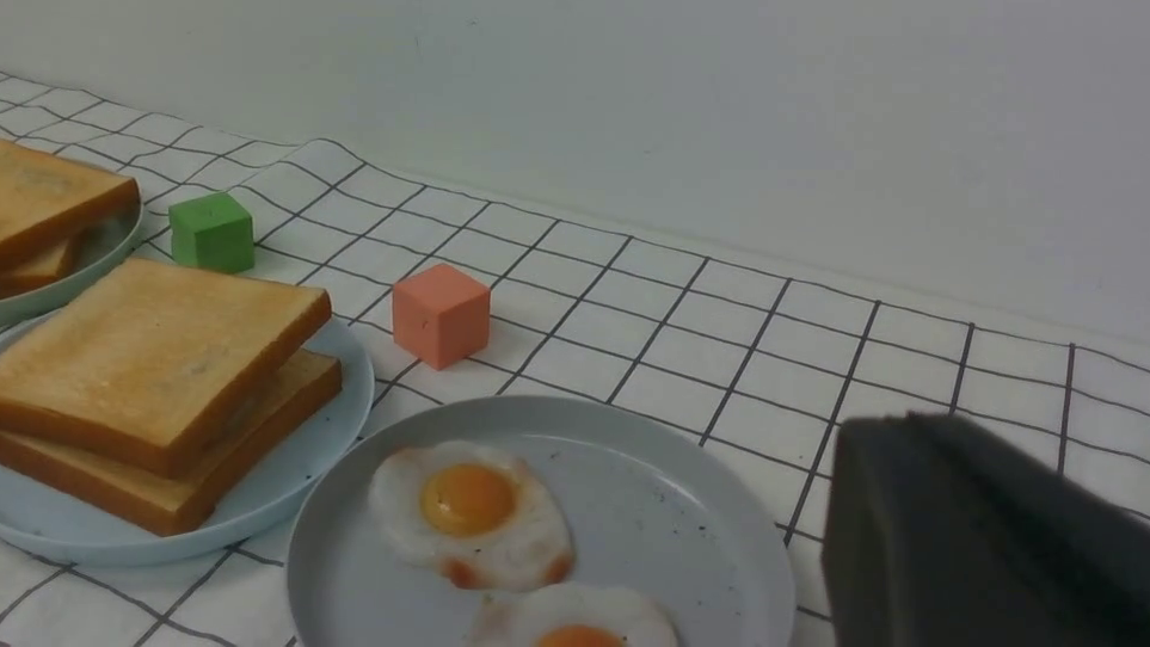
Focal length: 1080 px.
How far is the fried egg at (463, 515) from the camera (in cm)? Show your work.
Physical span ~ 7.7 cm
Opposite edges: (371, 515), (563, 515)
Apparent span = 563 - 371 = 192 px
Depth = focal length * physical span / apparent span = 1080 * 7.7 / 192 = 43.3 cm
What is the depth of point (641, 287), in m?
0.61
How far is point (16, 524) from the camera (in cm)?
43.5
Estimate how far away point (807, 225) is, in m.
0.62
